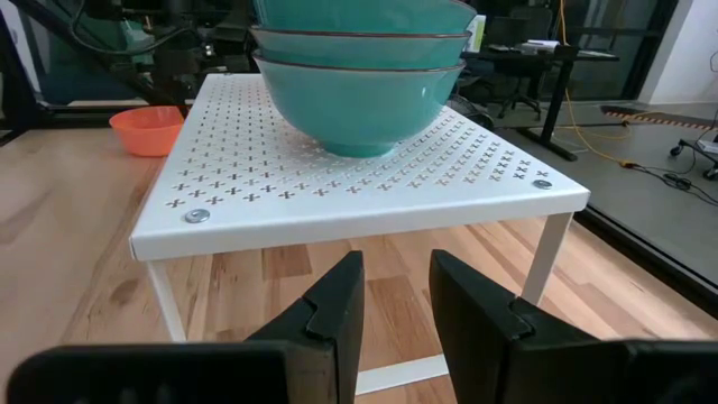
Question: Find the depth of the spot at pixel column 592, row 46.
A) 1063.3 inches B) 144.1 inches C) 280.5 inches D) 546.1 inches
Answer: B) 144.1 inches

Question: Is the spot at pixel column 252, row 214 more in the foreground than the spot at pixel column 324, row 135?
A) No B) Yes
Answer: B) Yes

Question: Tell me which of the spot at pixel column 579, row 58 and the spot at pixel column 399, row 76 sits nearer to the lens.
A) the spot at pixel column 579, row 58 B) the spot at pixel column 399, row 76
Answer: B) the spot at pixel column 399, row 76

Question: camera to the spot at pixel column 548, row 294 distance pls
A) 24.2 inches B) 12.5 inches
Answer: B) 12.5 inches

Question: Under 9 inches from the camera, the spot at pixel column 210, row 299?
A) Yes B) No
Answer: B) No

Question: I need the actual distance from the spot at pixel column 252, row 214 to the spot at pixel column 579, row 58, not the on-screen one.
A) 120.9 inches B) 260.8 inches C) 56.1 inches D) 26.0 inches
Answer: A) 120.9 inches

